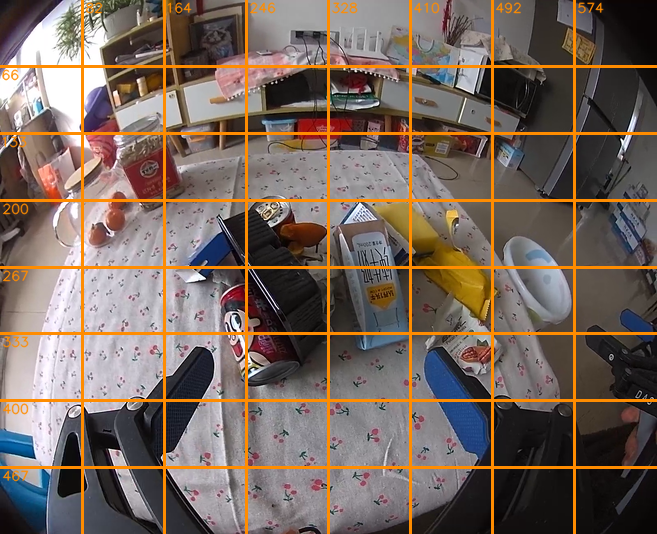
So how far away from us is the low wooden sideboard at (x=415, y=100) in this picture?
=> Approximately 0.967 metres
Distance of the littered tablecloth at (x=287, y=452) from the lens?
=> Approximately 0.183 metres
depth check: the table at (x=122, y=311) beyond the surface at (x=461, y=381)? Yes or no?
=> Yes
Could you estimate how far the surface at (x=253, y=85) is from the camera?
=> Approximately 0.837 metres
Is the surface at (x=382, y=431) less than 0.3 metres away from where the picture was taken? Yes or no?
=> Yes
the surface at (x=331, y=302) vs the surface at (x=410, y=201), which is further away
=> The surface at (x=410, y=201)
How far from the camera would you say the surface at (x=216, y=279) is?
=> Approximately 0.265 metres
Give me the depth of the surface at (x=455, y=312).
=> Approximately 0.254 metres
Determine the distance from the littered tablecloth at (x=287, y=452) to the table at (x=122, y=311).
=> Approximately 0.257 metres
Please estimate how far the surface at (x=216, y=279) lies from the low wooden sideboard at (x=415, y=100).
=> Approximately 1.273 metres
